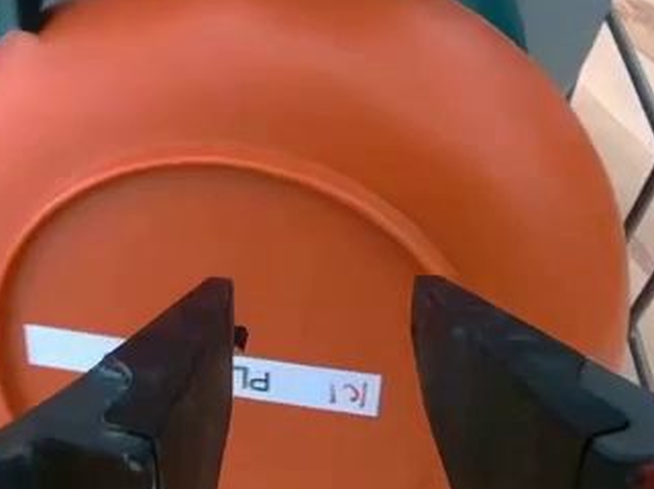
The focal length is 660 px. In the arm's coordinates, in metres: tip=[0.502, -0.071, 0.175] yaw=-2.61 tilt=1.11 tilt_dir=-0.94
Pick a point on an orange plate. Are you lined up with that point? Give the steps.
Orange plate: pixel (267, 206)
Where the gripper would land if lowered straight down: (374, 461)
Error right in the picture ~ -0.013 m
Error up in the picture ~ 0.031 m
Picture right, in the arm's axes = (cos(yaw), sin(yaw)) = (cos(-2.61), sin(-2.61)) = (-0.862, -0.507)
Picture up, in the arm's axes = (-sin(yaw), cos(yaw)) = (0.507, -0.862)
Move = error right * picture right + error up * picture up = -0.013 * (-0.862, -0.507) + 0.031 * (0.507, -0.862) = (0.027, -0.020) m
Target = tip + move = (0.502, -0.071) + (0.027, -0.020) = (0.529, -0.091) m
Length of the move = sqrt(0.027**2 + (-0.020)**2) = 0.034 m
Lined up (within 0.02 m)? 0.034 >= 0.02, so no
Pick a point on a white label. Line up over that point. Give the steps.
White label: pixel (308, 386)
Where the gripper would land if lowered straight down: (374, 461)
Error right in the picture ~ -0.012 m
Error up in the picture ~ 0.011 m
Picture right, in the arm's axes = (cos(yaw), sin(yaw)) = (cos(-2.61), sin(-2.61)) = (-0.862, -0.507)
Picture up, in the arm's axes = (-sin(yaw), cos(yaw)) = (0.507, -0.862)
Move = error right * picture right + error up * picture up = -0.012 * (-0.862, -0.507) + 0.011 * (0.507, -0.862) = (0.016, -0.003) m
Target = tip + move = (0.502, -0.071) + (0.016, -0.003) = (0.518, -0.074) m
Length of the move = sqrt(0.016**2 + (-0.003)**2) = 0.016 m
Lined up to begin with (within 0.02 m)? 0.016 < 0.02, so yes
